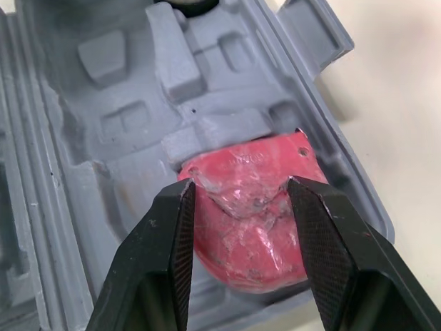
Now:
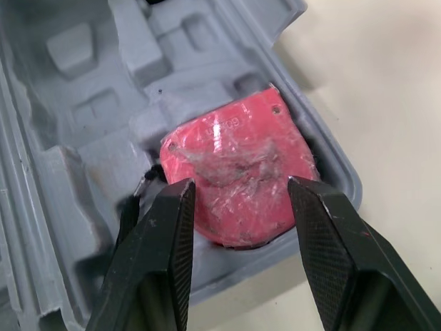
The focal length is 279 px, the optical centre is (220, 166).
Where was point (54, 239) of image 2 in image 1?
[83, 257]
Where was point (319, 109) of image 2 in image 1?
[352, 144]
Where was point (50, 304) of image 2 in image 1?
[78, 324]
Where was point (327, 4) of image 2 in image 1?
[367, 35]
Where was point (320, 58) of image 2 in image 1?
[357, 91]
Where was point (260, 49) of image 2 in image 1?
[300, 80]
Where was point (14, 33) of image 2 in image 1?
[45, 34]
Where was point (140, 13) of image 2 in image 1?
[178, 28]
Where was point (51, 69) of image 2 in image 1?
[82, 75]
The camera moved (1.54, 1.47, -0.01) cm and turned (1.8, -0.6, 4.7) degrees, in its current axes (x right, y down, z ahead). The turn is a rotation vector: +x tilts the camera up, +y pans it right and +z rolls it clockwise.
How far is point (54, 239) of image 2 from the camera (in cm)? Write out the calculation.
In image 1: (83, 257)
Lens distortion: small
With the camera's turn undone = (83, 257) rotated by (-1.8, 0.6, -4.7) degrees = (93, 277)
Disparity in x = 93 - 54 = 39 px
Pixels from centre = 93 - 220 = -127 px
Depth = (focal length * move right - pixels from centre * move ahead) / disparity = (279 * 1.54 - (-127) * (-0.01)) / 39 = (429.66 - 1.27) / 39 = 428.39 / 39 = 11.0 cm
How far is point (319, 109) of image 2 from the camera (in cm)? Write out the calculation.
In image 1: (352, 144)
Lens distortion: small
With the camera's turn undone = (352, 144) rotated by (-1.8, 0.6, -4.7) degrees = (353, 142)
Disparity in x = 353 - 319 = 34 px
Pixels from centre = 353 - 220 = 133 px
Depth = (focal length * move right - pixels from centre * move ahead) / disparity = (279 * 1.54 - 133 * (-0.01)) / 34 = (429.66 - (-1.33)) / 34 = 430.99 / 34 = 12.7 cm
